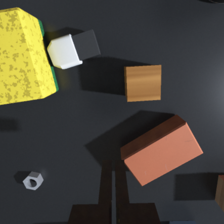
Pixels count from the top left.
How far away does the block at (160, 150) sit from the point where this was shot? (in centimetres)
It's roughly 15.2 centimeters from the lens.
The gripper must shift which way to line up with the block at (160, 150), left or right?
That's right.
Which direction and how far sideways to align the fingertips with the plug at (73, 49)? (in centimetres)
3.0 centimeters left or so.
Quick check: fingertips to the sponge at (1, 59), along the approach axis, how far? (in centimetres)
Looks like 2.5 centimeters.
Is the nut at (31, 183) right of the gripper or left of it?
Left!
which way to nudge the arm for the sponge at (1, 59), left or right
Left for the sponge at (1, 59).
Report the plug at (73, 49)'s offset above or below the gripper's aim line in the gripper's own frame. (in centimetres)
Moving 7.7 centimeters up aligns it.
